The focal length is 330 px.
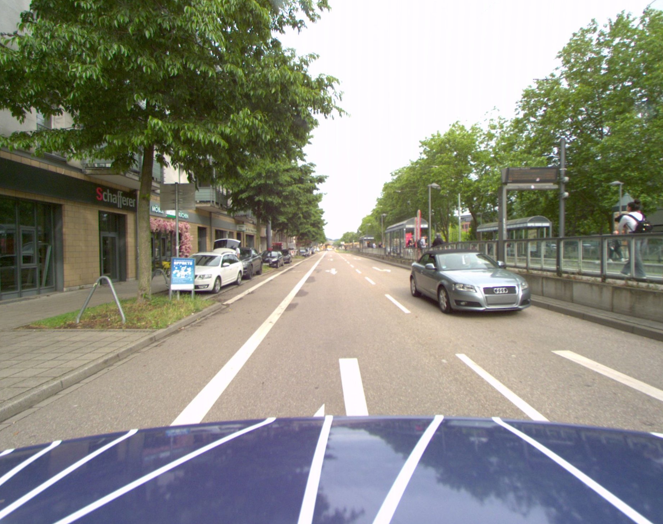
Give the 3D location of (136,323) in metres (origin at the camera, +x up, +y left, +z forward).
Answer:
(-1.32, 4.18, 6.99)

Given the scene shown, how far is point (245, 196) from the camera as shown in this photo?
2093 centimetres

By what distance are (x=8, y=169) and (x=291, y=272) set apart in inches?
610

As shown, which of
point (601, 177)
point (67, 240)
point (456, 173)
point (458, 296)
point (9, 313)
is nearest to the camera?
point (458, 296)

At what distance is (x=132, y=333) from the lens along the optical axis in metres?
6.39

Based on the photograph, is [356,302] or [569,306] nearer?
[569,306]

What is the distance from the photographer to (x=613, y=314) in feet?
20.1

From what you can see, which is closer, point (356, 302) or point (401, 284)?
point (356, 302)

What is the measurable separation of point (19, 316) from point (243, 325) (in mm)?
5640

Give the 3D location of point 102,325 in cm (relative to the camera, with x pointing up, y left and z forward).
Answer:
(-134, 493, 702)

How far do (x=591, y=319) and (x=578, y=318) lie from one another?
0.21 metres

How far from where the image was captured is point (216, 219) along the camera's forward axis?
25277 mm

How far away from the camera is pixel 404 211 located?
222 feet

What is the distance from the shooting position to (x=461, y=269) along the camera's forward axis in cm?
891

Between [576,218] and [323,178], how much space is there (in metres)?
34.5

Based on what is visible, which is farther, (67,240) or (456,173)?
(456,173)

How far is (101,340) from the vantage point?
19.6 ft

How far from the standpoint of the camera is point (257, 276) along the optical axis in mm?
19596

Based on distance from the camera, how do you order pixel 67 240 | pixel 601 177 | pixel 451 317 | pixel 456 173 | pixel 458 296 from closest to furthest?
pixel 458 296, pixel 451 317, pixel 67 240, pixel 601 177, pixel 456 173

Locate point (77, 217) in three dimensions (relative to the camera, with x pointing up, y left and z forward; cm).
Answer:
(159, 903, 1148)

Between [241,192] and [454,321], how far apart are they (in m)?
19.0

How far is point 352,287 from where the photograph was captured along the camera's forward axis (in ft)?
44.3

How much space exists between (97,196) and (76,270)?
2896mm
